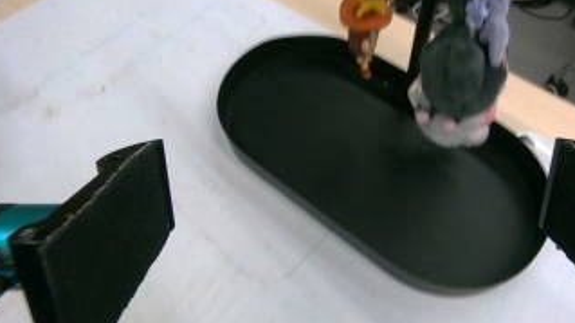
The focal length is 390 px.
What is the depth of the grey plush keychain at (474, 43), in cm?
22.3
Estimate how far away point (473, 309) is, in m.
0.27
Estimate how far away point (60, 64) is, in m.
0.43
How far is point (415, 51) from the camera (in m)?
0.31
